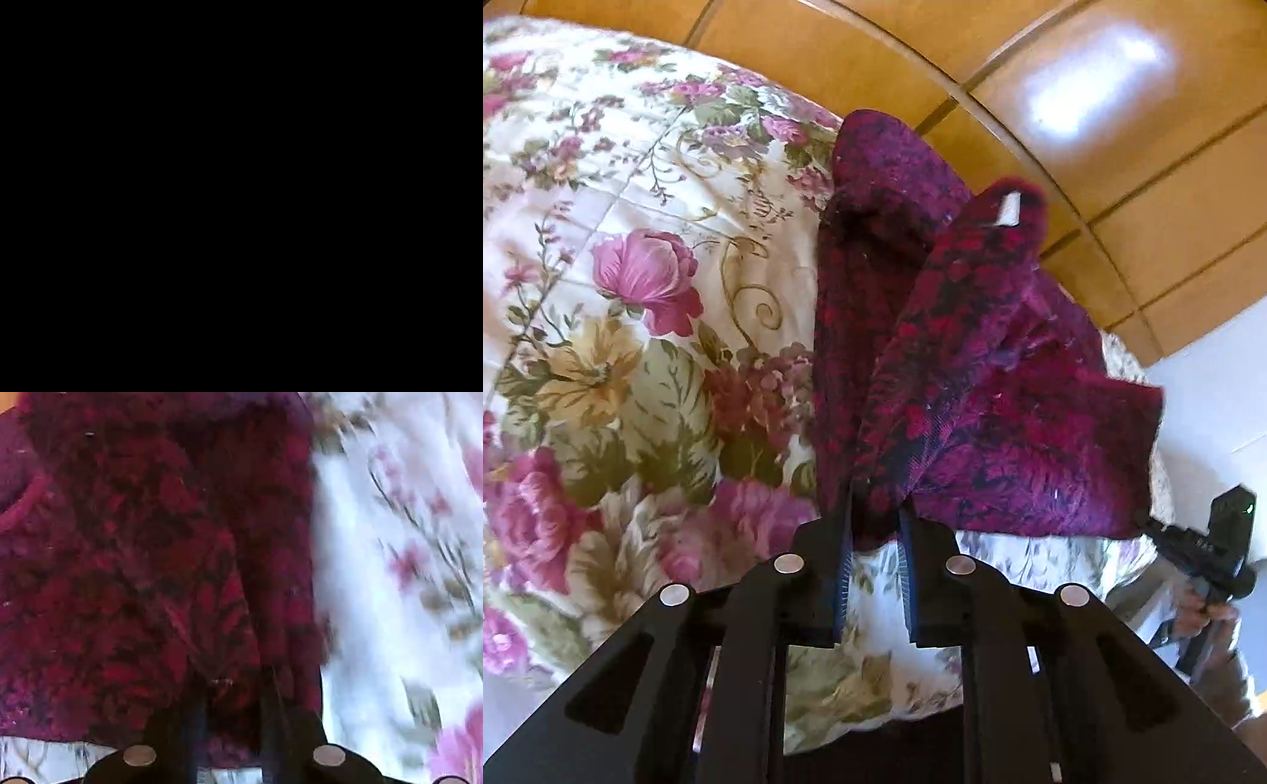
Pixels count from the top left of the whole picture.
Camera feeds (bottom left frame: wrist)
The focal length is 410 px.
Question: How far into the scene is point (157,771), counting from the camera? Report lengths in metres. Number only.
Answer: 0.074

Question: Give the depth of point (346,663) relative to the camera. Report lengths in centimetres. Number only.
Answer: 15.1

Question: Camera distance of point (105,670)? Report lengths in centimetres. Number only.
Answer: 18.2

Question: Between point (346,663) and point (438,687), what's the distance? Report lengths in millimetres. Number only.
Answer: 37

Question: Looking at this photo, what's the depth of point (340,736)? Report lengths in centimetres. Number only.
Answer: 14.0

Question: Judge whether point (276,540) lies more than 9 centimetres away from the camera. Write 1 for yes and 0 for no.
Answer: 1

